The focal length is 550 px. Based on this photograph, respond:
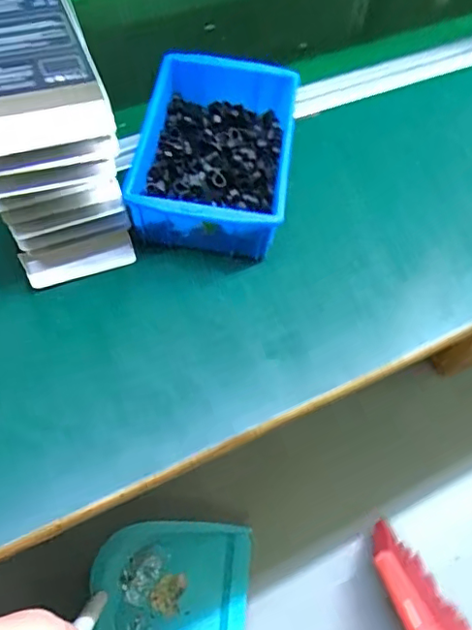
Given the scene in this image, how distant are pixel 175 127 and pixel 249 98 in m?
0.086

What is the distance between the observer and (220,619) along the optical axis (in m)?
0.941

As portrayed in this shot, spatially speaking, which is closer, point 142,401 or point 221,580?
point 142,401

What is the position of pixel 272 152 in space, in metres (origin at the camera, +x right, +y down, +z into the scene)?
(0.034, -0.150, 0.511)

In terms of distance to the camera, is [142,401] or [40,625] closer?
[40,625]

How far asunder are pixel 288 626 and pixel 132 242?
0.878 metres

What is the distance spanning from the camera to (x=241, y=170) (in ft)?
1.658

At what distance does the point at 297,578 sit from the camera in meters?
1.071

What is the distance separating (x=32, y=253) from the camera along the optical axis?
0.460 meters

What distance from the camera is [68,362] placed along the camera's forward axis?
1.432ft

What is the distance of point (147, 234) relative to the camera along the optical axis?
479 mm

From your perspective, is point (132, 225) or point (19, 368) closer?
point (19, 368)

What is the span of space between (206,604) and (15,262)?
73.7 cm

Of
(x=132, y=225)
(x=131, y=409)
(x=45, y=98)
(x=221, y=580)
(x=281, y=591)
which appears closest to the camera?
(x=45, y=98)

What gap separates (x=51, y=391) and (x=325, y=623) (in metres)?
0.871

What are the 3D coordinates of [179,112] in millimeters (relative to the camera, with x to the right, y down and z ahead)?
(-56, -201, 547)

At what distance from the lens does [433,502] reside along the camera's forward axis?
45.03 inches

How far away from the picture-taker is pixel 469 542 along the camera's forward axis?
112.2cm

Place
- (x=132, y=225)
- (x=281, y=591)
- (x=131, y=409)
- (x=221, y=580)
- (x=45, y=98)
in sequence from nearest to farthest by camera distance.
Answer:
(x=45, y=98) < (x=131, y=409) < (x=132, y=225) < (x=221, y=580) < (x=281, y=591)

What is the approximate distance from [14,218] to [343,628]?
0.985m

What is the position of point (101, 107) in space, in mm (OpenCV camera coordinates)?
(-91, -140, 371)

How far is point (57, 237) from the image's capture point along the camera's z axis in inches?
17.74

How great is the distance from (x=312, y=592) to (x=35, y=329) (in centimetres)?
86.8
